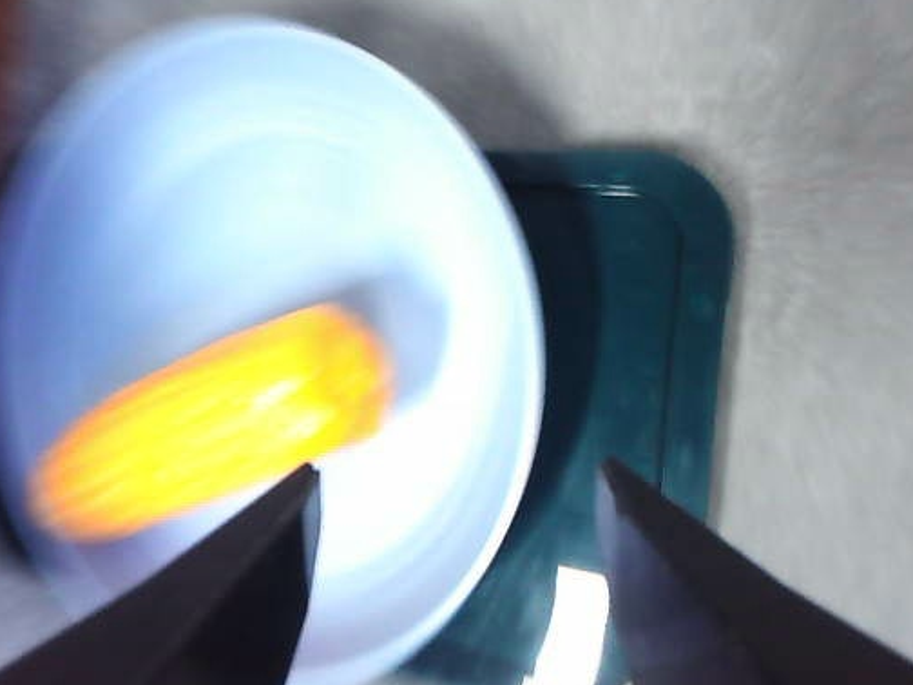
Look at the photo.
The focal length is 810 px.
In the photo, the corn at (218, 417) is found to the left of the gripper.
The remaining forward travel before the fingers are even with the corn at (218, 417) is 3.8 in.
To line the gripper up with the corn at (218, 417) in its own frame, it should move 2.7 in to the left and 1.7 in down.
